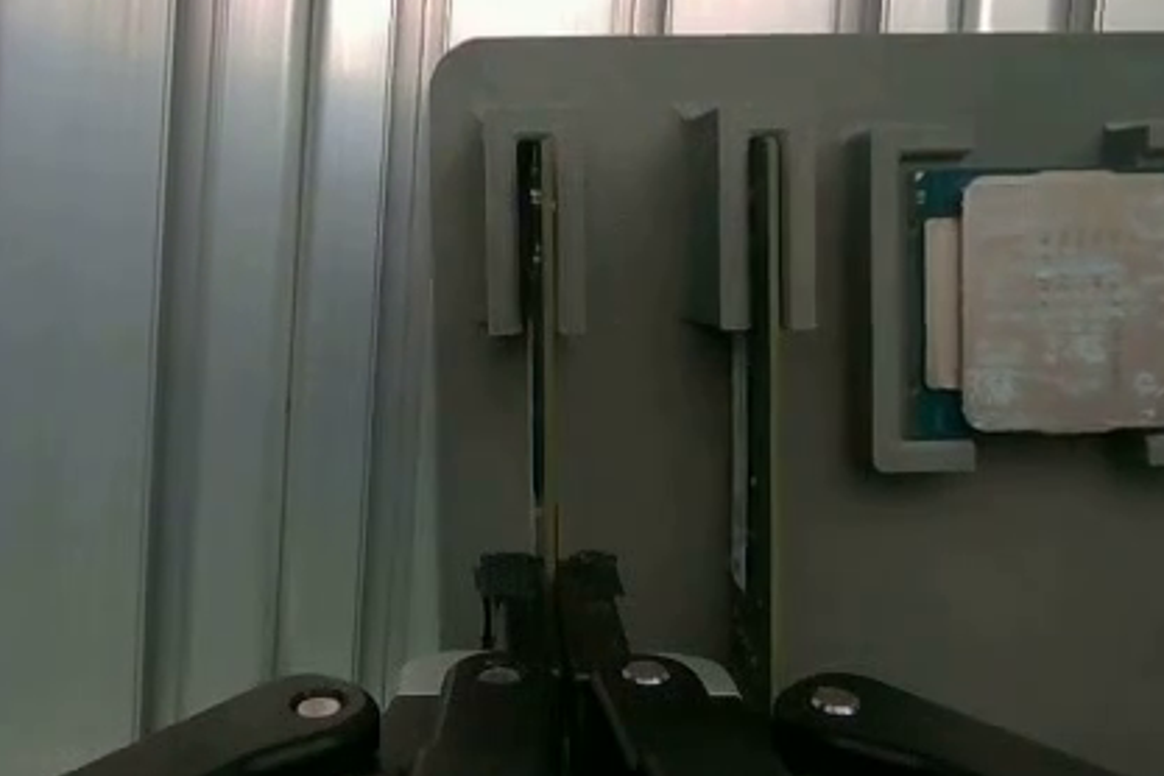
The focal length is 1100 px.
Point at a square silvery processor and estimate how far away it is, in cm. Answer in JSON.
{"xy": [1070, 255], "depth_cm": 18.0}
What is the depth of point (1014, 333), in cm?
18.0
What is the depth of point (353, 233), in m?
0.20
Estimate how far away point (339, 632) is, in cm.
20.2
